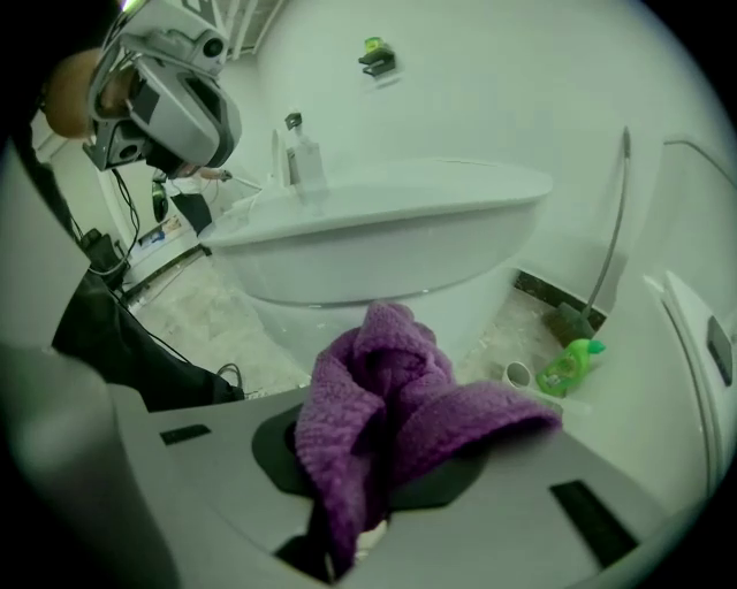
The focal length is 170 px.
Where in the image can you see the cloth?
(386, 404)

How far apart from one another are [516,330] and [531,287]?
296 mm

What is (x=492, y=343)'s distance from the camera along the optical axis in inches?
21.17

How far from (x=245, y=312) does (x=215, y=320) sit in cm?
20.0

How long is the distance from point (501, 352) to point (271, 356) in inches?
32.32

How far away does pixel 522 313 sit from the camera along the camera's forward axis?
60.7cm

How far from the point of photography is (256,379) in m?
0.500

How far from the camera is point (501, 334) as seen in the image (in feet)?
1.824

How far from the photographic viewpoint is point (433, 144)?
63.7 cm

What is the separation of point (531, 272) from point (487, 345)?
424 mm

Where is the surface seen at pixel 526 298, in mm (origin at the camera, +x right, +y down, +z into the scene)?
(741, 14, 666)

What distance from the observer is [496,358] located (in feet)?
1.619

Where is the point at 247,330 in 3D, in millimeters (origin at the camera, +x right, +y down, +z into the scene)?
(-550, 156, 666)

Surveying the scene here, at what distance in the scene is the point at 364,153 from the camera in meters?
0.945

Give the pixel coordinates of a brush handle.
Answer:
[610, 252]

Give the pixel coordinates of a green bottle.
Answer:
(567, 367)

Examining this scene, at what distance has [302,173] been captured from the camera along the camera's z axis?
869 millimetres
